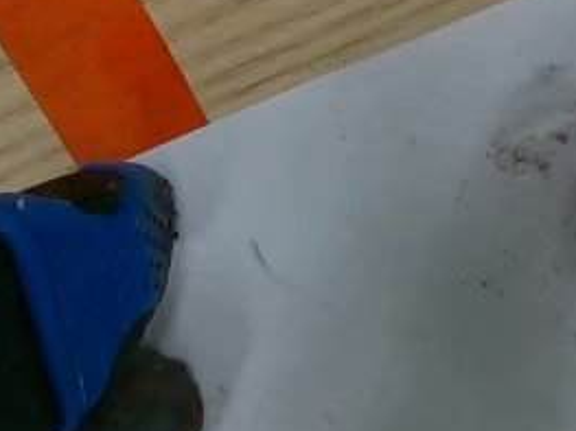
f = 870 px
Query: Say the depth of the point at 49,241. (Unit: centimetres) Just the number.
Result: 9.5
Query: What is the Euclidean distance between the point at 90,338 and the point at 38,57 in centimetres? Just the number.
Result: 4.0
Query: What is the distance between the camera and the point at 209,178 in centimetres? Just the number.
Result: 12.3
Query: What depth would a depth sensor at the camera report for the point at 436,307 in centimetres? Just the number.
Result: 12.5
Query: camera to the point at 132,71 distance pls
(Unit: centimetres) Just the number.
Result: 11.9
Query: camera to the point at 566,62 distance pls
(Unit: centimetres) Just the number.
Result: 10.7
